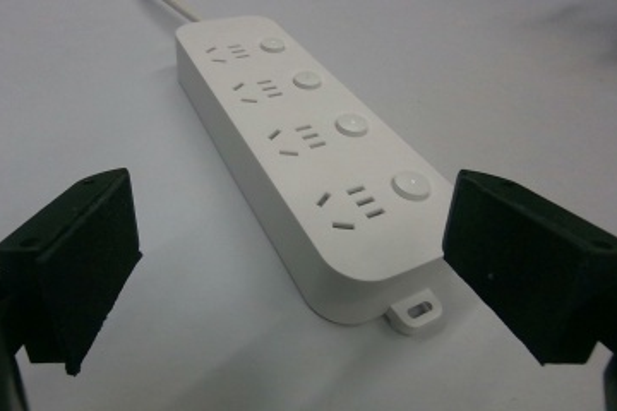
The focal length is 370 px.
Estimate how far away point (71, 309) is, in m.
0.07
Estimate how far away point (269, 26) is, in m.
0.25
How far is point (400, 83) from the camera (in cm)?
26.8
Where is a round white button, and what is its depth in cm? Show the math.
Location: (412, 185)
Edges: (393, 185), (429, 185)
Apparent span = 429 − 393 = 36 px
Physical span ≈ 1.5 cm
Distance from the camera = focal length × physical span / apparent span = 370 × 1.5 / 36 = 15.4 cm
